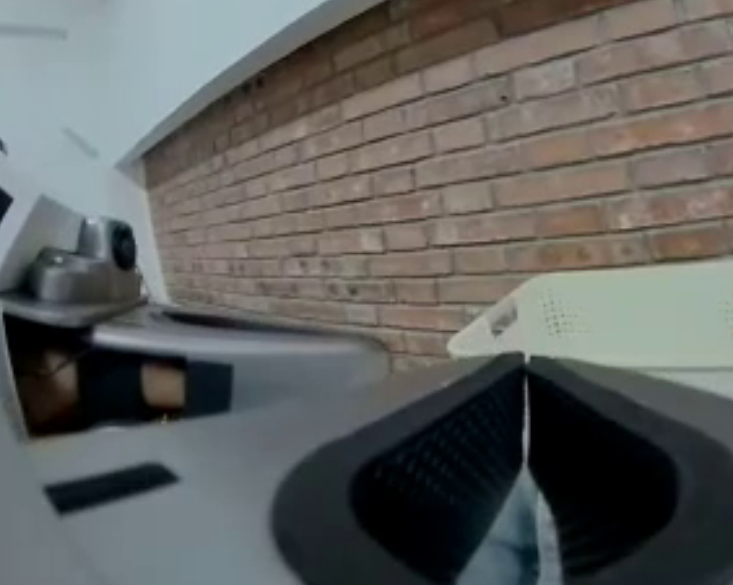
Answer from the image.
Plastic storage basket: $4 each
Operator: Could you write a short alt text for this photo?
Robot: A robot gripper's dark jaws close together in front of a brick wall, with a pale plastic container at the right.
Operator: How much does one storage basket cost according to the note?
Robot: $4
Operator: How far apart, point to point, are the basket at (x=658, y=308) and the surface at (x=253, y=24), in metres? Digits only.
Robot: 0.933
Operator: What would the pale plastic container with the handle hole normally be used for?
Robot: Holding or carrying things
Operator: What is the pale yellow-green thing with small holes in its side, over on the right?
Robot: It looks like a plastic basket or tray.
